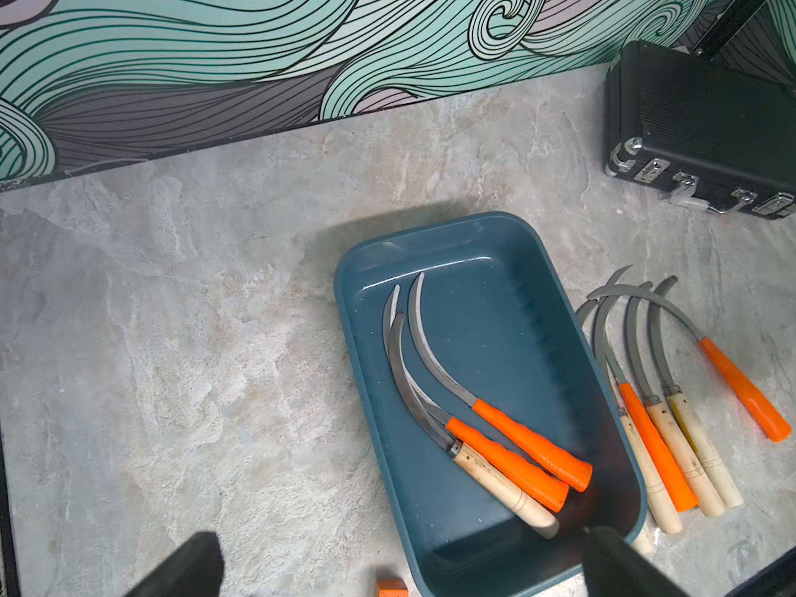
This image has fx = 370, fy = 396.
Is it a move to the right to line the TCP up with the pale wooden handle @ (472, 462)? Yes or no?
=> Yes.
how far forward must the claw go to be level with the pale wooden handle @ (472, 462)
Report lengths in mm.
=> Around 231 millimeters.
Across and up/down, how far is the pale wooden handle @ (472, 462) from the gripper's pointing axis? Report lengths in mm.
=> 74 millimeters to the right; 208 millimeters down.
